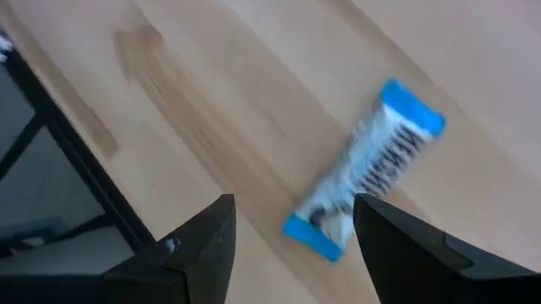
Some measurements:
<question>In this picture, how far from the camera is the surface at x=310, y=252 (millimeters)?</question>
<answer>173 millimeters</answer>
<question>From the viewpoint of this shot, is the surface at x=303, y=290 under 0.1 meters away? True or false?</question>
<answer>False</answer>
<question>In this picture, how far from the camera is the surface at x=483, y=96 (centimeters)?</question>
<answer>14.2 centimeters</answer>
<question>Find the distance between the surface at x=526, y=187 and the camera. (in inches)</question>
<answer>5.5 inches</answer>
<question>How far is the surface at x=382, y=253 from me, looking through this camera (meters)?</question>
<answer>0.086 meters</answer>
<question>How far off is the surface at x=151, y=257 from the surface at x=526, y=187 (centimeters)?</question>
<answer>15.8 centimeters</answer>
